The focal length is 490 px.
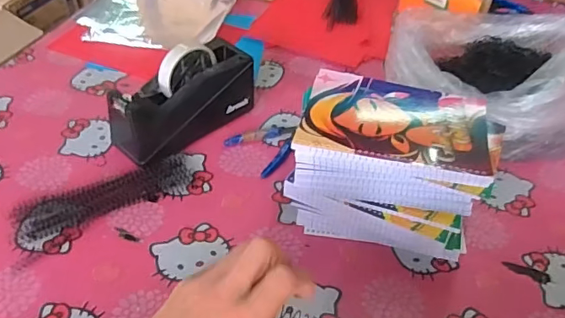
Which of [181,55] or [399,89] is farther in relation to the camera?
[181,55]

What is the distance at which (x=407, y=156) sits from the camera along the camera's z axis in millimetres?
490

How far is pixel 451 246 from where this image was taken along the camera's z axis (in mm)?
561

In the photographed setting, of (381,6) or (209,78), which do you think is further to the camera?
(381,6)

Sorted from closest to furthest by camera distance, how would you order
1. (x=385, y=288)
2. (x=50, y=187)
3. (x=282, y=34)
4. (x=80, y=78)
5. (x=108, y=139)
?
(x=385, y=288)
(x=50, y=187)
(x=108, y=139)
(x=80, y=78)
(x=282, y=34)

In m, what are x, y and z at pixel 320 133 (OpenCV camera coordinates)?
(0.040, -0.025, 0.514)

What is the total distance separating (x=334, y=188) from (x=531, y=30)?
0.464 meters

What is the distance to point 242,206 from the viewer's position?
2.063 ft

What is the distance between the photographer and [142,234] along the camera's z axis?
588 mm

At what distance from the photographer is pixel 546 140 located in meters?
0.666

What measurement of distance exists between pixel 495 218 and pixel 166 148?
445 mm

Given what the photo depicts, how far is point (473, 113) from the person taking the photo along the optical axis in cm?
55.7

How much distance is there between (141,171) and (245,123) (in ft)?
0.564

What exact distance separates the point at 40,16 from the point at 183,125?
174.9 centimetres

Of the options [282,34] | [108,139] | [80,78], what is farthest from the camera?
[282,34]

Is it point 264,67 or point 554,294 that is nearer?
point 554,294

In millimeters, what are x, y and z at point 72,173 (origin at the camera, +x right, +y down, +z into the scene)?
(-275, 21, 661)

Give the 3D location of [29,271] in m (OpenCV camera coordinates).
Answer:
(-0.279, 0.124, 0.546)

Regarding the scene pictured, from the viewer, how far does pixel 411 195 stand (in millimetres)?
547

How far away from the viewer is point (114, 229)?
1.941 feet

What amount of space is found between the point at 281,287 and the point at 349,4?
81.5 cm

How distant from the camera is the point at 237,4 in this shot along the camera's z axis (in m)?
1.034

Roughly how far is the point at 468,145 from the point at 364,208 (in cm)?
13.5
